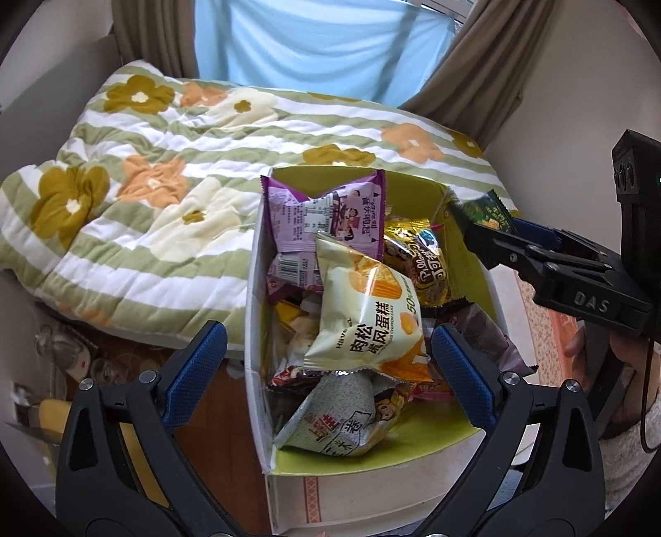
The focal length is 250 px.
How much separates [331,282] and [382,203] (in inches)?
3.65

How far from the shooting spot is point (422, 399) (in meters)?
0.227

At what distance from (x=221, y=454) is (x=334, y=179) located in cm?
94.0

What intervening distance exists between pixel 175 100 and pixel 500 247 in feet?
3.416

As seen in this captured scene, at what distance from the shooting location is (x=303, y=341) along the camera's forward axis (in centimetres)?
20.4

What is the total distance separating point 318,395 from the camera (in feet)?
0.460

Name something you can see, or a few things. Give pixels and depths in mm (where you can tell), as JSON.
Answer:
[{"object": "green packet", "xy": [489, 210], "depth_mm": 165}, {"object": "small fan", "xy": [62, 351]}, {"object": "green-striped flower quilt", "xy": [136, 215], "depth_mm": 478}, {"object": "purple packet", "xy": [326, 217], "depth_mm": 201}]

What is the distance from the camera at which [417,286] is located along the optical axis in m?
0.221

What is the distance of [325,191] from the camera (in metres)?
0.288

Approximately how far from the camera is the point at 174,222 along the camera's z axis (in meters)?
0.506

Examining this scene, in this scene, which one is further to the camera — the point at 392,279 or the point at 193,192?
the point at 193,192

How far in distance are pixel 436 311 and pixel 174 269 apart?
0.477 m

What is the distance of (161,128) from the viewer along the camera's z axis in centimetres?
61.0

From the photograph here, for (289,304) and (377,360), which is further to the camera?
(289,304)

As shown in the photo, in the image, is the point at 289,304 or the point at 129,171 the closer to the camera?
the point at 289,304

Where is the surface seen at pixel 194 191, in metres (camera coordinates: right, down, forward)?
(-0.342, -0.160, 0.565)

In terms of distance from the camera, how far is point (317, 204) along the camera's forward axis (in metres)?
0.201

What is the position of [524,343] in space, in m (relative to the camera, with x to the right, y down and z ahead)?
(0.362, 0.164, 0.349)
